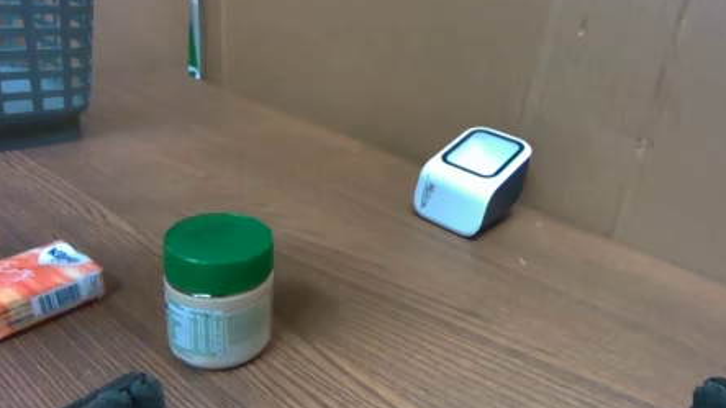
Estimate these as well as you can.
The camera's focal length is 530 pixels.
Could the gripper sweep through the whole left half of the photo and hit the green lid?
yes
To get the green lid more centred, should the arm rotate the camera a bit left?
yes
